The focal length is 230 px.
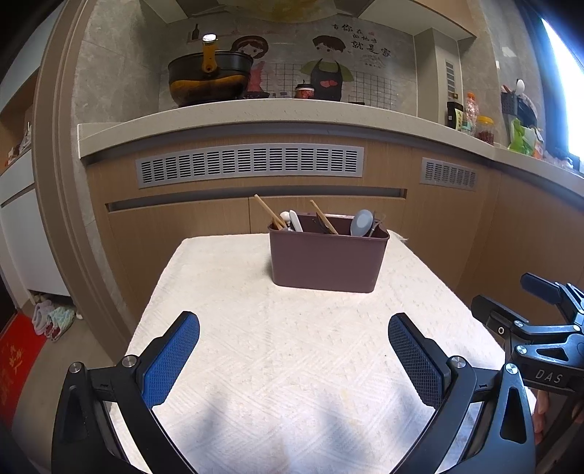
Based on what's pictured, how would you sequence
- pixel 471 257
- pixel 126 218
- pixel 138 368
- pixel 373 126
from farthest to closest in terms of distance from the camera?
pixel 471 257 → pixel 126 218 → pixel 373 126 → pixel 138 368

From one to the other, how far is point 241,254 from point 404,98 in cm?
118.3

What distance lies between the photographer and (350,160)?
1.713 feet

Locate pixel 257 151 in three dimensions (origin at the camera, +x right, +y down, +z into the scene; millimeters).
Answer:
(-82, -224, 488)

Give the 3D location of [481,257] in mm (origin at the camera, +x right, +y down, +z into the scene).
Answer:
(748, 42, 655)

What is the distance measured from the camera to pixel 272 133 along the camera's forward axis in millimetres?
473

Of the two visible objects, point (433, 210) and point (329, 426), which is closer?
point (329, 426)

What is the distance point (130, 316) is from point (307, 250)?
75.0cm

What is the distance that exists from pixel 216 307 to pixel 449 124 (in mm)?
1187

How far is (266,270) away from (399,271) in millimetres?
267

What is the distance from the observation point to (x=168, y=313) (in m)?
0.302

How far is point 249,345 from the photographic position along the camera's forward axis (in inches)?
10.48

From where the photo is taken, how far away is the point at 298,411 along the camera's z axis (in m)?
0.186

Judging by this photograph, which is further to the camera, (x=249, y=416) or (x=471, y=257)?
(x=471, y=257)

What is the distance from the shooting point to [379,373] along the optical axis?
8.79 inches

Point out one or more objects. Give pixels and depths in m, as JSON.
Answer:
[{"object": "black pot", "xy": [210, 78], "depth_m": 0.504}]

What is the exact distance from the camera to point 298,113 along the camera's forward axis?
1.431 feet

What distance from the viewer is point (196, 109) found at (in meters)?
0.400
